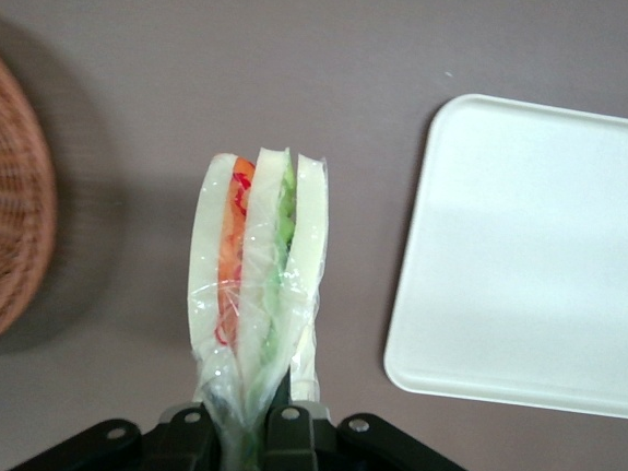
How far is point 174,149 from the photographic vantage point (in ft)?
1.144

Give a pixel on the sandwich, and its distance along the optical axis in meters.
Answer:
(258,266), 0.132 meters

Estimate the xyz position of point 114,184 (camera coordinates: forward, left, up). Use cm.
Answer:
(35.2, 16.7, 4.3)

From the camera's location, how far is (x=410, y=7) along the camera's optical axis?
0.332 metres

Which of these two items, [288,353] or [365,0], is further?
[365,0]

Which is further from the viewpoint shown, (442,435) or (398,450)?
(442,435)

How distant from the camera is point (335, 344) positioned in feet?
1.273

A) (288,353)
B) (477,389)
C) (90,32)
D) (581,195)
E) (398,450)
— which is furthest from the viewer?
(477,389)

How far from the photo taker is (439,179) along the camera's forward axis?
360mm

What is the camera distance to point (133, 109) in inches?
13.43

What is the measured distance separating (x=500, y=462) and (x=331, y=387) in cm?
19.0

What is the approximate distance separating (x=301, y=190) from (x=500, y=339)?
0.325 meters

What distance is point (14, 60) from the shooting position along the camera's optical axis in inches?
13.02

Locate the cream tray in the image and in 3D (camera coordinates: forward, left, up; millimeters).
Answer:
(538, 255), at (376, -200, -18)

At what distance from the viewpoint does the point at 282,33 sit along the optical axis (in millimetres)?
334

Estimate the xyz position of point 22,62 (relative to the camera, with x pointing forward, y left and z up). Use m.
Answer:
(0.331, 0.230, 0.136)

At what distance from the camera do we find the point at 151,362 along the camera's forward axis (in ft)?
1.266

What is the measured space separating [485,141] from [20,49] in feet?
1.247

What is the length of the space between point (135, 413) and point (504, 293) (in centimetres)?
36.0
